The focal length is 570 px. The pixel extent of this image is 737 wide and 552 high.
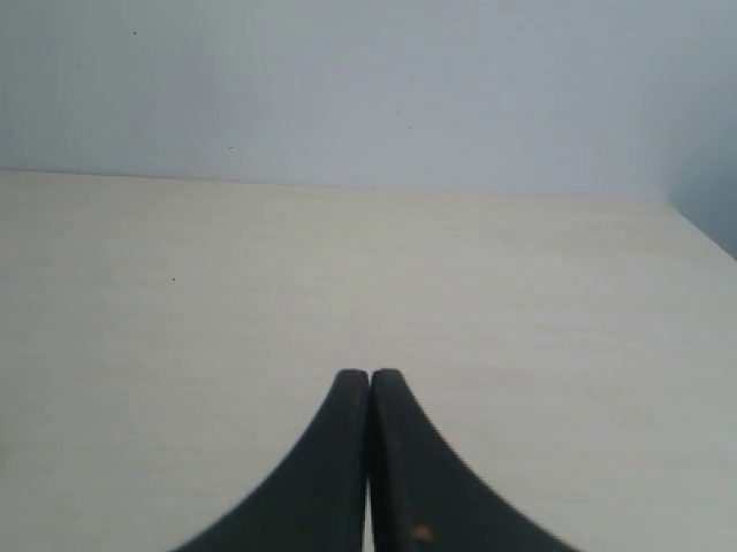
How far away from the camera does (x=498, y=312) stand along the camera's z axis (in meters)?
0.475

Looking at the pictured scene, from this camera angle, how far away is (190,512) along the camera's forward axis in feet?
0.990

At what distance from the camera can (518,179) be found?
2.189 ft

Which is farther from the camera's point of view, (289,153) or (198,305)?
(289,153)

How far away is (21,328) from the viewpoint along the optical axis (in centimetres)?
41.6

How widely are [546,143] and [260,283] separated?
1.191 feet

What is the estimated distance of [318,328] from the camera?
1.440ft

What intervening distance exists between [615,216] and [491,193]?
0.141m

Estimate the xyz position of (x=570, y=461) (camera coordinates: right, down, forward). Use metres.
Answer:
(0.124, 0.127, 0.348)

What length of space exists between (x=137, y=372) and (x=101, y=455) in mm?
69

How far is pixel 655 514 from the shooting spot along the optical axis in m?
0.320

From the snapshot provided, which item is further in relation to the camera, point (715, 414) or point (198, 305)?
point (198, 305)

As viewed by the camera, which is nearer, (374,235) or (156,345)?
(156,345)

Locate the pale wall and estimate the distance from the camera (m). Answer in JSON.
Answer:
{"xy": [346, 81], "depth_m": 0.591}

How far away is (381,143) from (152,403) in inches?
14.90

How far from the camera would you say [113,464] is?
0.324m

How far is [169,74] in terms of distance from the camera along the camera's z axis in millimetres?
582

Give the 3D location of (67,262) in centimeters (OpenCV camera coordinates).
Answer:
(-25.7, 0.9, 49.2)
